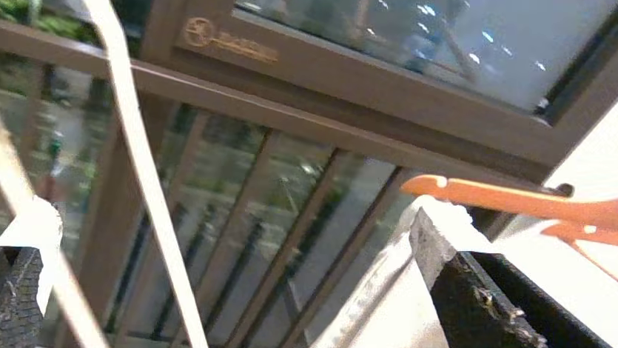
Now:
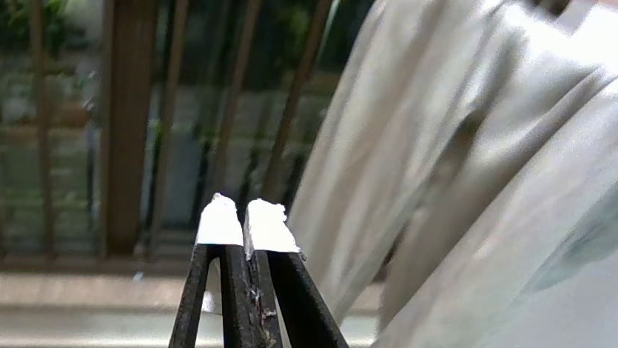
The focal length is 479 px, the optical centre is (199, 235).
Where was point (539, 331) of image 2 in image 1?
out of view
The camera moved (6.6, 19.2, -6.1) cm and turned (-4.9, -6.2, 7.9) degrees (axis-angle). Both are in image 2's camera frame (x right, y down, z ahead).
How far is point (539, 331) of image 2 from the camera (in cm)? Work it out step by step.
In image 1: out of view, so can't triangulate
Depth: about 102.2 cm
